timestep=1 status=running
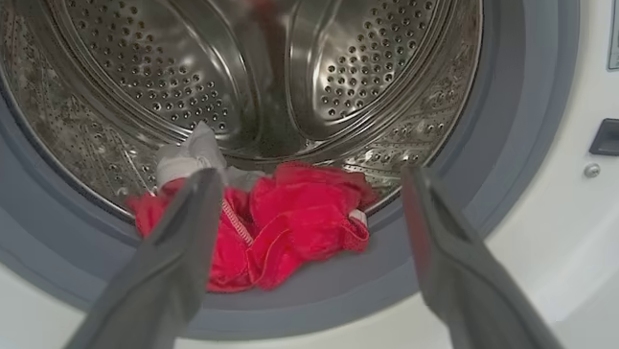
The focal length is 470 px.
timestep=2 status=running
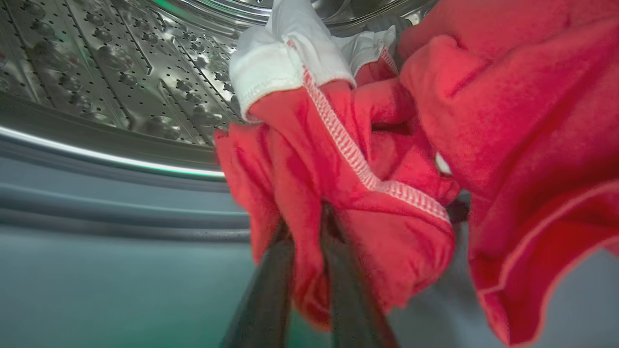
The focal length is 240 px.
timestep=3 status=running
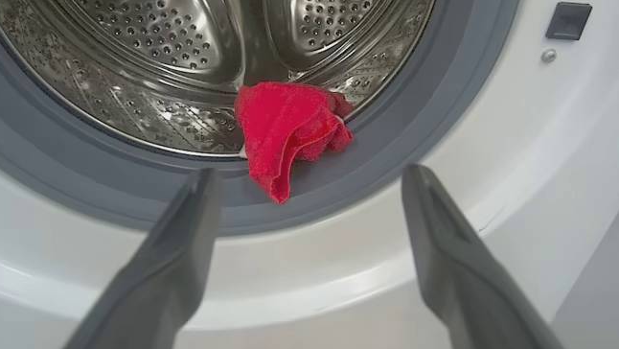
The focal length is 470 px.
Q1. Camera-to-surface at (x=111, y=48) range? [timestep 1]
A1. 0.510 meters.

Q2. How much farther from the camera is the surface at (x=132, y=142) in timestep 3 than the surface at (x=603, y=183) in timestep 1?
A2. 0.093 meters.

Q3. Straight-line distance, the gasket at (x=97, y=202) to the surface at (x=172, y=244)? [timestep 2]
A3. 0.038 meters.

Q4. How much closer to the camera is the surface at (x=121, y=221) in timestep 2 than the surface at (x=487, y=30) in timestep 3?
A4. 0.139 meters.

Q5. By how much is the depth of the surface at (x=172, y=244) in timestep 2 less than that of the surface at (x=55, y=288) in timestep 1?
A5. 0.155 meters.

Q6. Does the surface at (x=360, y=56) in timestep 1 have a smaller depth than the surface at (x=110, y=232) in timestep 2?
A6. No.

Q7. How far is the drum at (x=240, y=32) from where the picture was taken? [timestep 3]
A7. 0.571 meters.

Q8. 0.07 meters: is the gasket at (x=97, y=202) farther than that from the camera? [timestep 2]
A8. Yes.

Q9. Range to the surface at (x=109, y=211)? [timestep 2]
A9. 0.104 meters.

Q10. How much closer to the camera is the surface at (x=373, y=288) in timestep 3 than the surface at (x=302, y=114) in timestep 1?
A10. 0.230 meters.

